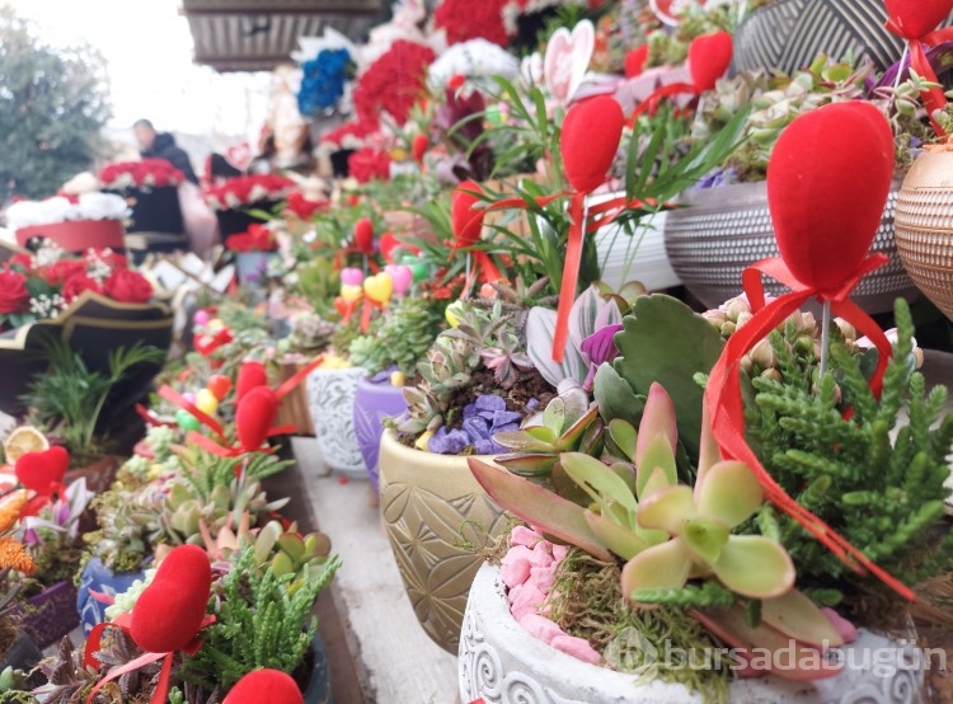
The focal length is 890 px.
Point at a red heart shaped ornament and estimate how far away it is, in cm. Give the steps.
Location: (829, 189)
Edges: (811, 286), (846, 103)
Size in the image = √((846 - 811)² + (286 - 103)²) = 186 px
Physical size ≈ 5.6 cm
Distance from the camera = focal length · physical size / size in the image = 890 · 5.6 / 186 = 26.8 cm
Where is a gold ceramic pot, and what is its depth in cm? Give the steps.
Location: (435, 531)
Edges: (419, 450), (455, 653)
Size in the image = √((455 - 419)² + (653 - 450)²) = 206 px
Physical size ≈ 10.4 cm
Distance from the camera = focal length · physical size / size in the image = 890 · 10.4 / 206 = 44.9 cm
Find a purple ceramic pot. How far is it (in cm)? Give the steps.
Location: (374, 414)
Edges: (374, 489), (381, 374)
Size in the image = √((381 - 374)² + (489 - 374)²) = 115 px
Physical size ≈ 8.1 cm
Distance from the camera = focal length · physical size / size in the image = 890 · 8.1 / 115 = 62.7 cm
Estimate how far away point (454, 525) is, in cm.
43.4
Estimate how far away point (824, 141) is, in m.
0.261
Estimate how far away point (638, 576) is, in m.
0.276
